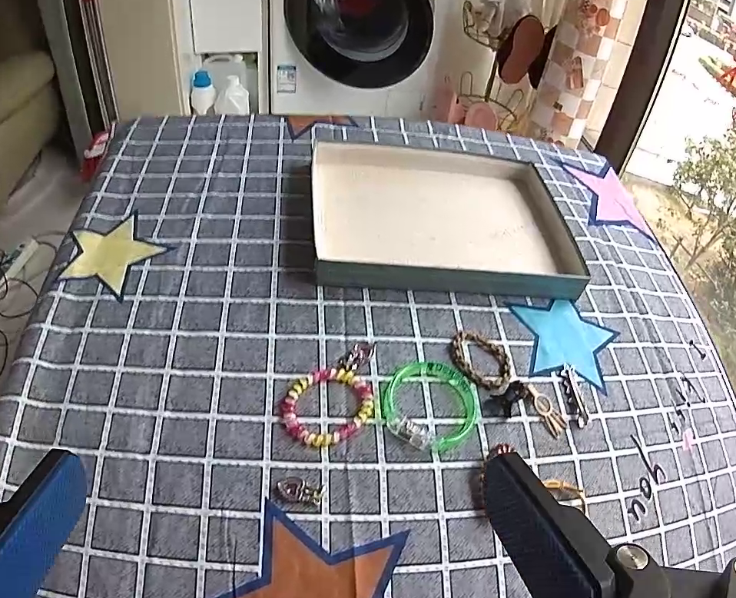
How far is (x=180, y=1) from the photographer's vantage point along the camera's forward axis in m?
1.117

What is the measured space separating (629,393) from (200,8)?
1566 millimetres

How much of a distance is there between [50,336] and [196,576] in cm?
25.2

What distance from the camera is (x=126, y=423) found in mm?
322

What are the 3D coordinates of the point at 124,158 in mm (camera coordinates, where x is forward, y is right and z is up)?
(538, -309, 187)

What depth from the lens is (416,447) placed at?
1.148 ft

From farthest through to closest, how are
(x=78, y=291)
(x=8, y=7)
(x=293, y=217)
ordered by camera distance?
(x=8, y=7), (x=293, y=217), (x=78, y=291)

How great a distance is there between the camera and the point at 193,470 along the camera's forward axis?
0.309m

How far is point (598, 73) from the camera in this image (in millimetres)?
1087

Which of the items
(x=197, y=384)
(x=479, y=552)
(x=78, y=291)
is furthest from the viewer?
(x=78, y=291)

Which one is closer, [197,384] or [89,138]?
[197,384]

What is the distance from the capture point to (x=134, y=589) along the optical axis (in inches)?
9.63

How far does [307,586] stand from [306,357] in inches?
7.27

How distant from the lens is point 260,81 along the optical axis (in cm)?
152.3

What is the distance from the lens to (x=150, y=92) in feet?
3.815

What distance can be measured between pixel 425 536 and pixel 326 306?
21.6cm

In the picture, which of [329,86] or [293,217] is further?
[329,86]

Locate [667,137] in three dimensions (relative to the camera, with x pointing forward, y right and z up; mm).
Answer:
(1314, 1040, 539)

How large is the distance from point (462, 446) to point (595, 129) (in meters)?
1.438

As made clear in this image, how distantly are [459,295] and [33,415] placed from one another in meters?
0.403

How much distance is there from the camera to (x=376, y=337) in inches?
16.25

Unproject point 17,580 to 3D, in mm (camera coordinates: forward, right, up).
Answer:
(61, -65, -55)

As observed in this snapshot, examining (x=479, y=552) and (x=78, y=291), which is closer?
(x=479, y=552)
